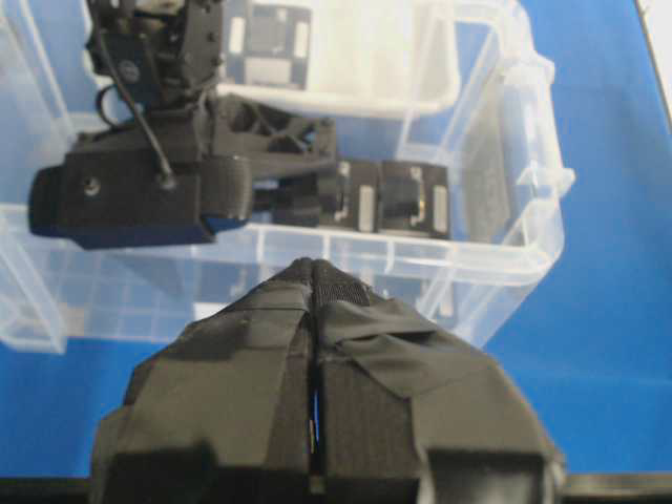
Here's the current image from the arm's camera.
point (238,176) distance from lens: 29.3 centimeters
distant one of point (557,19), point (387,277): point (557,19)
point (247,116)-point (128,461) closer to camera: point (128,461)
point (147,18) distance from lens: 27.6 centimeters
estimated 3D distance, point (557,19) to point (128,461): 69.2 centimeters
